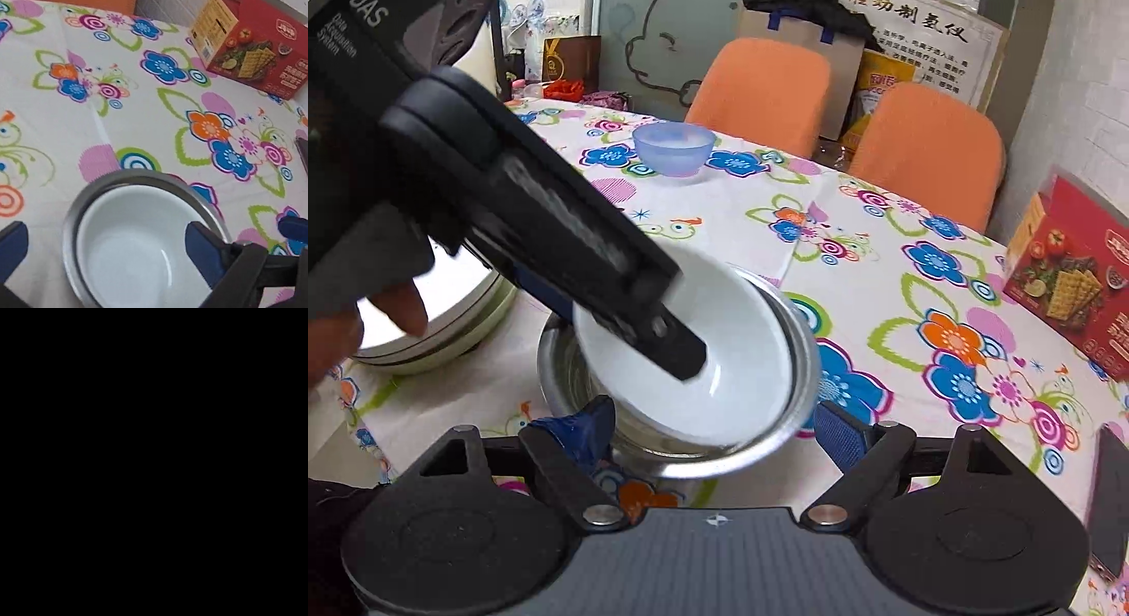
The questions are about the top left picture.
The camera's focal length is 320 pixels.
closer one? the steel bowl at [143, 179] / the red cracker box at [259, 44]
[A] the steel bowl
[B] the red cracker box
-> [A]
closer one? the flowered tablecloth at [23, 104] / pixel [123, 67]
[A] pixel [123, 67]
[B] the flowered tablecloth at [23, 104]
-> [B]
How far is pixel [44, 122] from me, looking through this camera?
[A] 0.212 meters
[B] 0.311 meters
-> [B]
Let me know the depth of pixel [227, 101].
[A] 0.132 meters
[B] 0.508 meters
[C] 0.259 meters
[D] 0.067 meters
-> [B]
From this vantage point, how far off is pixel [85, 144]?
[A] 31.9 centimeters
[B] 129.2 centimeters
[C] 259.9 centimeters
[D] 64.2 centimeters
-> [A]
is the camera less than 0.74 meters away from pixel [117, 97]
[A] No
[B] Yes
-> [B]
